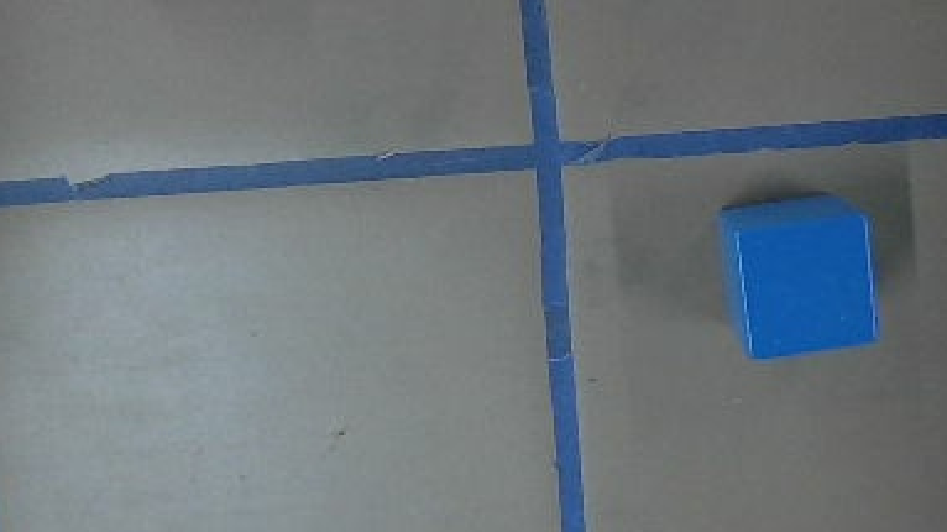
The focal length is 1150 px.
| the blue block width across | 5cm |
